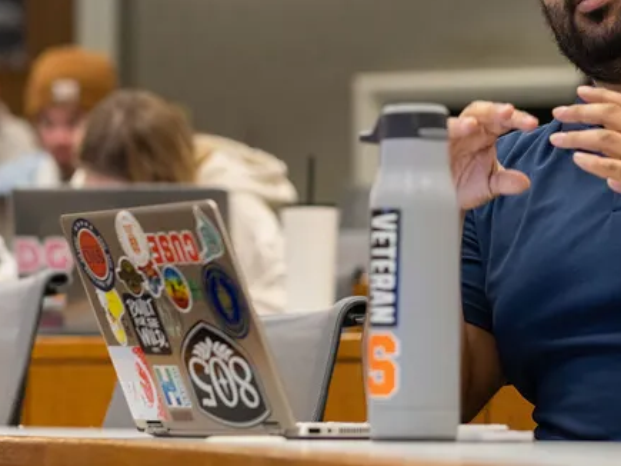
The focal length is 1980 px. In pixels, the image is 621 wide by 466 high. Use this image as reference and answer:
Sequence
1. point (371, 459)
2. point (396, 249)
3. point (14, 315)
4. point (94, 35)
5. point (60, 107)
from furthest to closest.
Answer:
point (94, 35)
point (60, 107)
point (14, 315)
point (396, 249)
point (371, 459)

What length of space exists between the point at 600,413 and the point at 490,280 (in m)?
0.22

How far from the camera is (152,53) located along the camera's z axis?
6932 mm

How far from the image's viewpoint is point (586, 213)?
185 cm

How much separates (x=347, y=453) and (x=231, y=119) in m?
5.66

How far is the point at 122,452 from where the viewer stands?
1.55 m

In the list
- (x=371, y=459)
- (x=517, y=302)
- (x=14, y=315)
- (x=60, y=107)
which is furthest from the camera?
(x=60, y=107)

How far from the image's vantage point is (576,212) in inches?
73.4

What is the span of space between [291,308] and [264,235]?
562mm

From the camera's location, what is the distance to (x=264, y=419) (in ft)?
5.43

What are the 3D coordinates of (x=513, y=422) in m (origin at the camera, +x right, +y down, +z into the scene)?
(0.27, 0.25, 2.67)

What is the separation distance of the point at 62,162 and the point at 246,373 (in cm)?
432

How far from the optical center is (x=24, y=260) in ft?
11.5

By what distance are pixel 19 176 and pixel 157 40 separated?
111cm

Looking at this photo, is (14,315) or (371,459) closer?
(371,459)

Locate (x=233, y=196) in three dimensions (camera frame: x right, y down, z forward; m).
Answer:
(-0.15, -0.07, 3.87)

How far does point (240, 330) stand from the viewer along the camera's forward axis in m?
1.61

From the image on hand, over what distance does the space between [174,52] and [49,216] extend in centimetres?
347

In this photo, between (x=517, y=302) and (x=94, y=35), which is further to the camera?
(x=94, y=35)

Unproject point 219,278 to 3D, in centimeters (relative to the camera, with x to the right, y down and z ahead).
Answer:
(-7, 4, 159)

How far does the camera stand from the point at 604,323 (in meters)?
1.80

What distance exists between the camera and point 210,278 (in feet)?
5.25

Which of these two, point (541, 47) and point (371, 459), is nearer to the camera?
point (371, 459)
